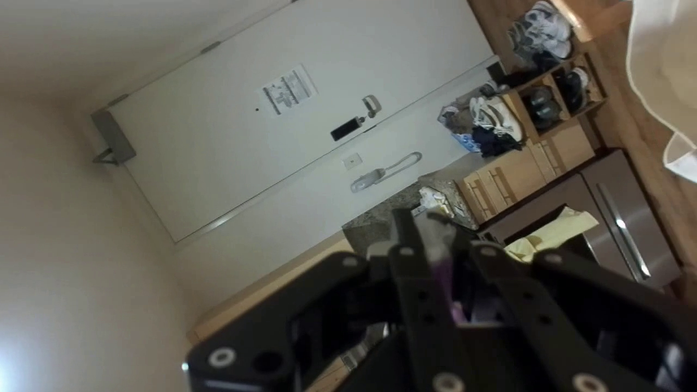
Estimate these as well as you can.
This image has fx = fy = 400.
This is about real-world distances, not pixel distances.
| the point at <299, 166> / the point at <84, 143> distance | 1.5 m |
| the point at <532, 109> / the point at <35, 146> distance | 2.8 m |
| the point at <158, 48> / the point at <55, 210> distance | 1.2 m |
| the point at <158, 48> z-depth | 2.7 m |
